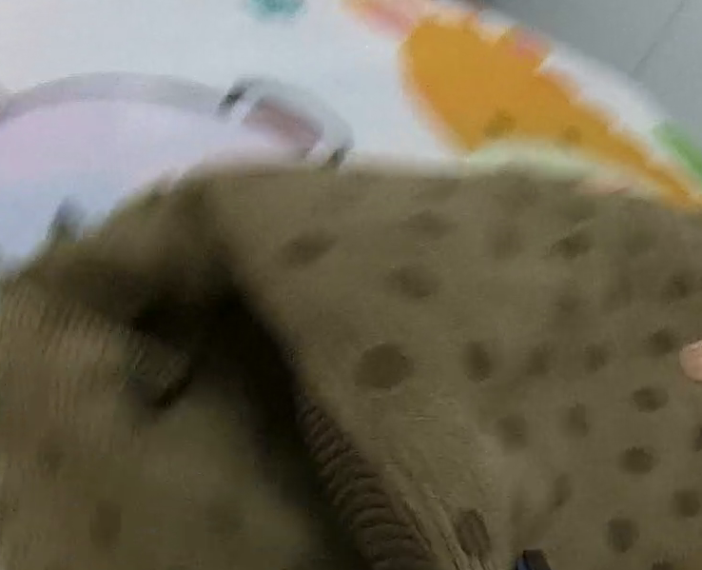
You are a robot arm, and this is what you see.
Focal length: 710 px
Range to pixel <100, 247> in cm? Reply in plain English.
Pixel <100, 247> sits about 17.1 cm away.
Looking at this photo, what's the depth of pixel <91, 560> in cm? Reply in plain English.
The camera is 14.1 cm from pixel <91, 560>.
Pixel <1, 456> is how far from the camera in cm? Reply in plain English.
Depth: 15.5 cm.
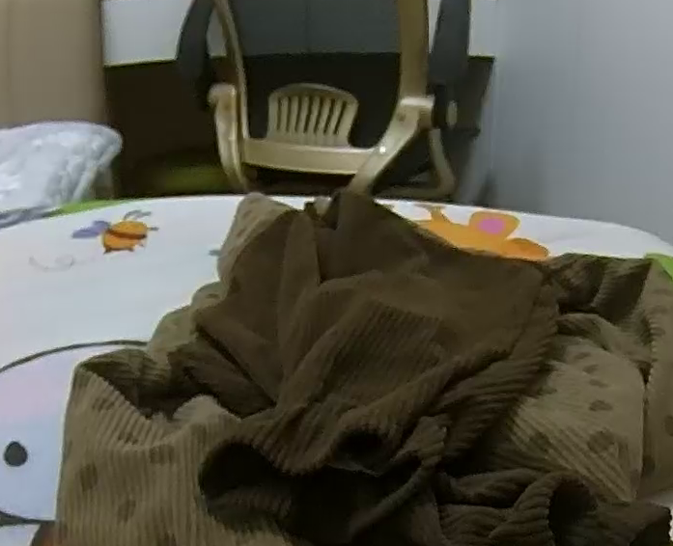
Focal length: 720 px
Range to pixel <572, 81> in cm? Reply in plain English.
Pixel <572, 81> sits about 142.4 cm away.
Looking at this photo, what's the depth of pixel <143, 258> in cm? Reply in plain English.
The camera is 55.9 cm from pixel <143, 258>.
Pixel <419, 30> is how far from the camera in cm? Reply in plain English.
Depth: 131.7 cm.
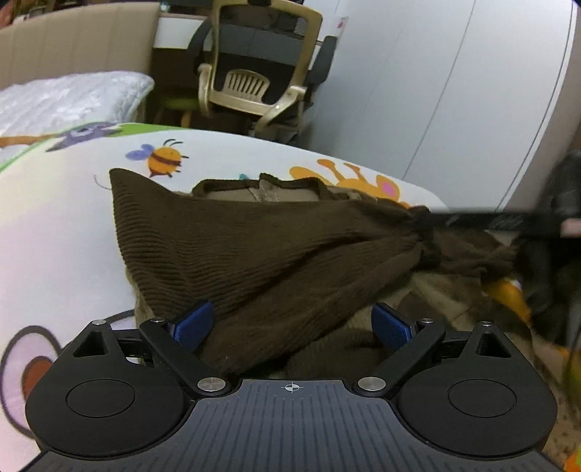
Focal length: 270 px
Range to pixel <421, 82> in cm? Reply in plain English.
Pixel <421, 82> sits about 82.3 cm away.
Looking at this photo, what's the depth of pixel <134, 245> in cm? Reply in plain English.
The camera is 13.7 cm from pixel <134, 245>.
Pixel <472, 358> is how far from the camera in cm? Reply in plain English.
Depth: 6.3 cm.
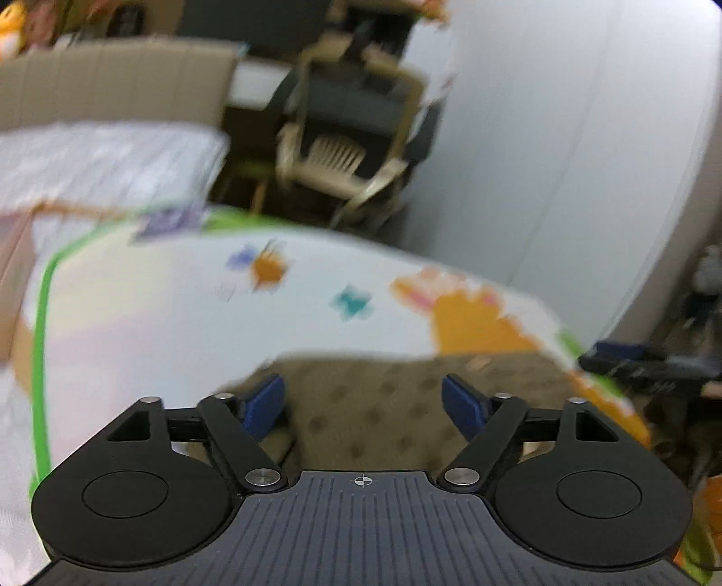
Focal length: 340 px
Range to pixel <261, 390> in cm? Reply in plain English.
Pixel <261, 390> sits about 10.8 cm away.
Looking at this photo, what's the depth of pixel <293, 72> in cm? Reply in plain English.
The camera is 105.7 cm from pixel <293, 72>.
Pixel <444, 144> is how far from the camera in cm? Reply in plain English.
Depth: 138.8 cm.
